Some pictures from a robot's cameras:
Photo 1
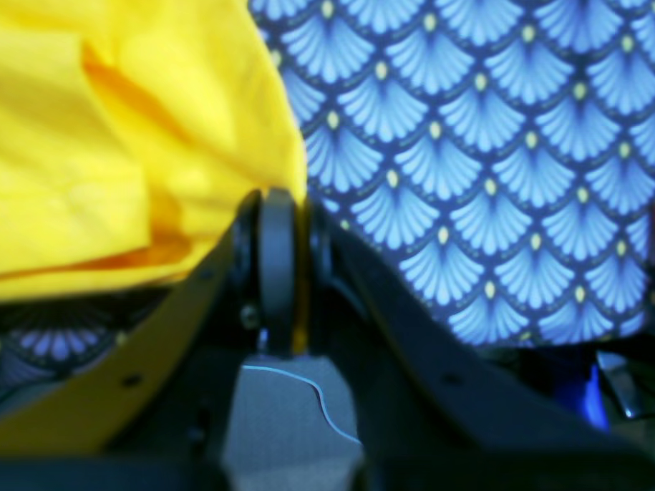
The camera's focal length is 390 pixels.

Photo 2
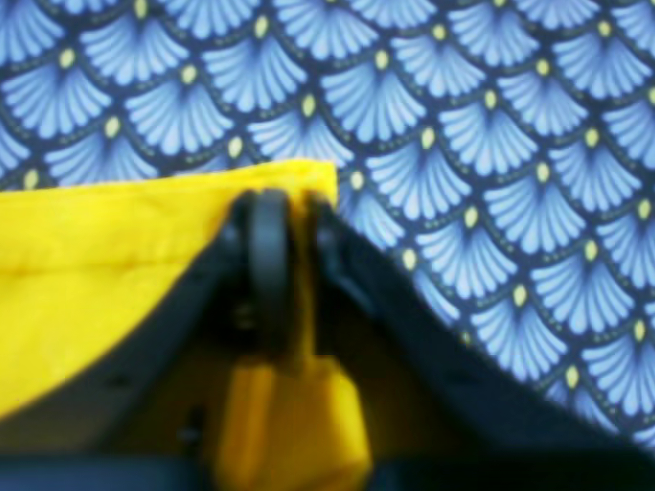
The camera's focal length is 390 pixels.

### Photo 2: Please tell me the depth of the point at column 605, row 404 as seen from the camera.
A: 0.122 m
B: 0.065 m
A

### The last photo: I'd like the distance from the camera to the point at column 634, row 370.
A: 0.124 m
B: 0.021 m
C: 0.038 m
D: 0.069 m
A

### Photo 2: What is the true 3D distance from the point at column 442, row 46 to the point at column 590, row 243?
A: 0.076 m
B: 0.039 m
A

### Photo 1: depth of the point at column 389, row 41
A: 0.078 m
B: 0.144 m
B

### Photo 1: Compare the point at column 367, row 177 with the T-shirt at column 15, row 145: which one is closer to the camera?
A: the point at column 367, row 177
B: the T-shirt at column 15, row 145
B

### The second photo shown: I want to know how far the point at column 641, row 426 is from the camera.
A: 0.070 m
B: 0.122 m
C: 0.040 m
B

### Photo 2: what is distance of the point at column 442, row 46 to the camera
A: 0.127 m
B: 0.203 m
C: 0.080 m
A

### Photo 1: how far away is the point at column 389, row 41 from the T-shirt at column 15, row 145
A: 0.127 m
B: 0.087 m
A

